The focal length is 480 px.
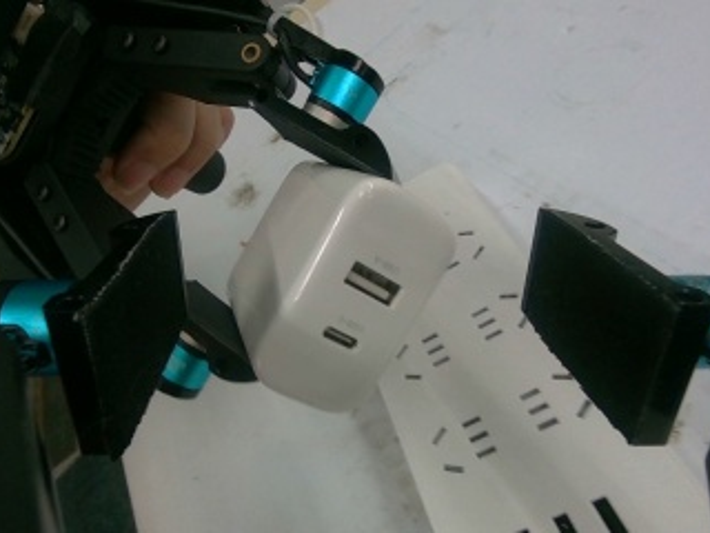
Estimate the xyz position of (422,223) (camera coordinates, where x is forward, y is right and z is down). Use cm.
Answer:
(9.5, 1.3, -0.8)

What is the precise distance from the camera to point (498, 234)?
0.238m

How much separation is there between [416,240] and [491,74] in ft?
0.962

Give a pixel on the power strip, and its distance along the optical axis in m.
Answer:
(524,443), 0.185 m

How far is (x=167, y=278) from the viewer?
0.305 ft

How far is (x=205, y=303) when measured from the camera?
4.83 inches

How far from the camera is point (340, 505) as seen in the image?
0.752ft

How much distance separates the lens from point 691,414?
195 millimetres

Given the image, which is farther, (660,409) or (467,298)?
(467,298)

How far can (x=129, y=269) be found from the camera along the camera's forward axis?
0.079 meters

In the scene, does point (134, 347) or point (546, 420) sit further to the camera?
point (546, 420)

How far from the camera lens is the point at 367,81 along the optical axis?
115 millimetres

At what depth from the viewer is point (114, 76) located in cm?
13.3

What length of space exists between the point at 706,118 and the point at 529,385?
0.577ft

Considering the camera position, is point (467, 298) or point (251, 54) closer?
point (251, 54)

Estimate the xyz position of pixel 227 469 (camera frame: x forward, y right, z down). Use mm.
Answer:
(264, -71, 113)

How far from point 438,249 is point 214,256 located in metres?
0.301

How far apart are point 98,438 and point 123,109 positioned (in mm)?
109

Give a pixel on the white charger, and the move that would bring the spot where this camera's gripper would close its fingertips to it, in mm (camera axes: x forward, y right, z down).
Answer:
(342,294), offset (-19, -2, -1)
